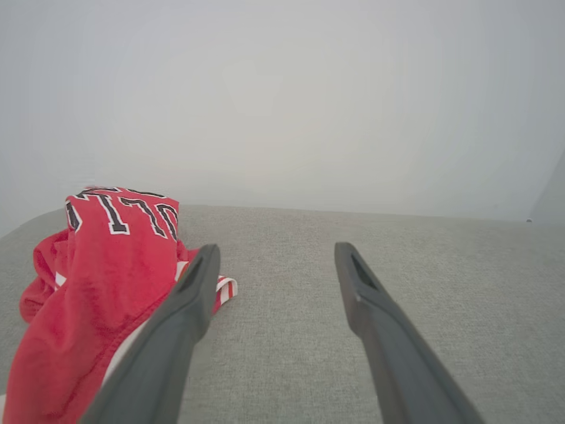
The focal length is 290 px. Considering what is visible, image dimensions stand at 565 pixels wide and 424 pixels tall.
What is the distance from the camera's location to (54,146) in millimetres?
514

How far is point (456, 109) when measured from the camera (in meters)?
0.537

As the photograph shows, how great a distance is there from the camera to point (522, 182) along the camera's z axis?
0.632 metres

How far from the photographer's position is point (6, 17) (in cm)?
40.5

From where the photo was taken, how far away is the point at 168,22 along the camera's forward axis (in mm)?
424

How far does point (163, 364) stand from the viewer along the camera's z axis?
6.4 cm

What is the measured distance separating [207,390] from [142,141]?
0.450 m

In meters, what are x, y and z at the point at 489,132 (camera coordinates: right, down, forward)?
(0.417, -0.159, 0.566)

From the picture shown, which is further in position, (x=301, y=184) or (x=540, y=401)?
(x=301, y=184)

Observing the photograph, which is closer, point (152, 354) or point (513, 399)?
point (152, 354)

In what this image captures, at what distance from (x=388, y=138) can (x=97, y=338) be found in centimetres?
53.9

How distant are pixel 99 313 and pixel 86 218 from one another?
69 mm

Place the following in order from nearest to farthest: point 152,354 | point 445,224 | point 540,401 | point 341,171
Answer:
point 152,354
point 540,401
point 445,224
point 341,171

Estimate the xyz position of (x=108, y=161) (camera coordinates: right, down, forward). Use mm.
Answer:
(-326, -96, 534)

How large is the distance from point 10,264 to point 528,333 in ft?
1.797

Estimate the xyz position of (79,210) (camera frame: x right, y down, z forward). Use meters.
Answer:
(-0.151, -0.001, 0.211)

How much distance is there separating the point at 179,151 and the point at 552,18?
71.0 cm

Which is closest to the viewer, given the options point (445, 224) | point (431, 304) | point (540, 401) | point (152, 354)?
point (152, 354)

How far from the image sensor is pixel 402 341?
6.6 cm

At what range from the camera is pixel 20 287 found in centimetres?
29.2

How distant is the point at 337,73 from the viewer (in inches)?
19.10

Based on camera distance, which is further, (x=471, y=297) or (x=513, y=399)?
(x=471, y=297)

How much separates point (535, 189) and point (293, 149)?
22.49 inches
